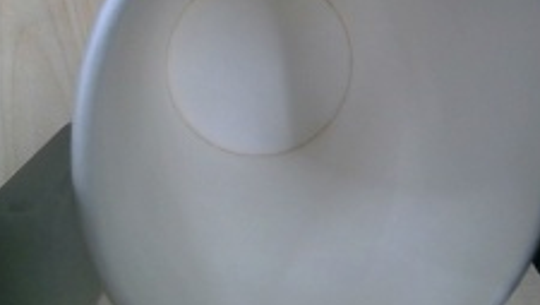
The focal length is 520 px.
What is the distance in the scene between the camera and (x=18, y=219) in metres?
0.064

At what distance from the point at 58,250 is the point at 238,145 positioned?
0.079m

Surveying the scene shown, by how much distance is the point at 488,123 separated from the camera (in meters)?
0.092

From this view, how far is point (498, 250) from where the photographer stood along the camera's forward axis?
8.7 centimetres

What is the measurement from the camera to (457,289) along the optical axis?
88 millimetres

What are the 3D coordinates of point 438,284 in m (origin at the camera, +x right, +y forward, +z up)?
(0.028, 0.090, -0.022)

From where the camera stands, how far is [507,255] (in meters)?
0.086

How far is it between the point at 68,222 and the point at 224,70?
76 millimetres

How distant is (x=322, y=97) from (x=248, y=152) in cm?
2.5

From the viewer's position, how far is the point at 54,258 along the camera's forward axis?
69 mm

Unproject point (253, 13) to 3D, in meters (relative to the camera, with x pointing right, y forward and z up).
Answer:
(-0.004, 0.132, 0.036)

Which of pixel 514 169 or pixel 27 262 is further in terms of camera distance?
pixel 514 169

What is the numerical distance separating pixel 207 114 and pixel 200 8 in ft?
0.094

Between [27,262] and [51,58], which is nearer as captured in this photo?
[27,262]

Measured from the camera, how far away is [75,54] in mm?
181

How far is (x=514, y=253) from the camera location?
85mm

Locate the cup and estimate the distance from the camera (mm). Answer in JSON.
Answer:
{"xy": [301, 118], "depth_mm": 142}
